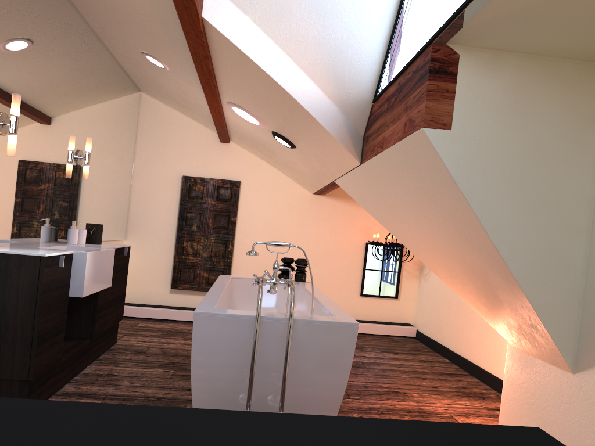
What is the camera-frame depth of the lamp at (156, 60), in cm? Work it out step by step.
Edges: (141, 52), (167, 69)
True span parallel to the image plane ≈ 23.8 cm
Span in the image = √((167 - 141)² + (69 - 52)²) = 31 px
Focal length ≈ 510 px
Distance = focal length · true span / span in the image = 510 · 23.8 / 31 = 391.5 cm
